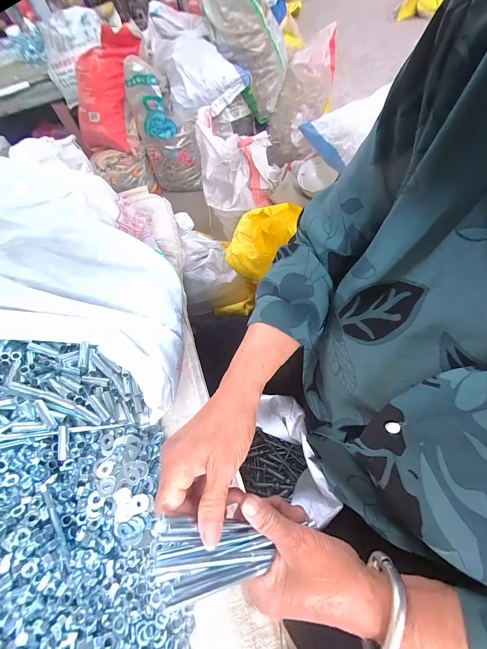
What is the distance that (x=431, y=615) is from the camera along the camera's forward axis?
191 millimetres

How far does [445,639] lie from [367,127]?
2.786ft

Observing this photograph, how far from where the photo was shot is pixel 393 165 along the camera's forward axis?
0.199 m

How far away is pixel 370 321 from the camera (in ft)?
0.787

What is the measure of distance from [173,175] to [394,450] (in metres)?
1.576

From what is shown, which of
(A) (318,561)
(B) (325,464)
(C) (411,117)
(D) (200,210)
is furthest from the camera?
(D) (200,210)

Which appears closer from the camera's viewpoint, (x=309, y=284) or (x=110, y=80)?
(x=309, y=284)

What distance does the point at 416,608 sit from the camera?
19.5 centimetres

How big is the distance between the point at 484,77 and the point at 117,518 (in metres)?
0.472

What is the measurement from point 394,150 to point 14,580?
1.649ft

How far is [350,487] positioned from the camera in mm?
325

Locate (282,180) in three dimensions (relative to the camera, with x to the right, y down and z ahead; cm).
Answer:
(12.1, -44.5, 80.9)

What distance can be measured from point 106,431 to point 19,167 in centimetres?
42.6

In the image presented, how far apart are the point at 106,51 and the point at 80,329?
1.447m

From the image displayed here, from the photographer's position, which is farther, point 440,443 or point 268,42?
point 268,42

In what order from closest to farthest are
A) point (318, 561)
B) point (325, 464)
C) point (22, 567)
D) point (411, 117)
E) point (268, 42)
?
point (411, 117) < point (318, 561) < point (22, 567) < point (325, 464) < point (268, 42)

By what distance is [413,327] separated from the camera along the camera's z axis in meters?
0.199

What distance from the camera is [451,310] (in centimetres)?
17.4

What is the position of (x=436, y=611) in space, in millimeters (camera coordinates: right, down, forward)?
(142, 212, 193)

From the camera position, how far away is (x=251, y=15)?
3.836 feet

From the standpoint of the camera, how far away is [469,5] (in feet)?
0.479

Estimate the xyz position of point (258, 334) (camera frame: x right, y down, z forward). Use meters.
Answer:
(0.016, 0.011, 0.283)

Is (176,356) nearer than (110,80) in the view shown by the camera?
Yes
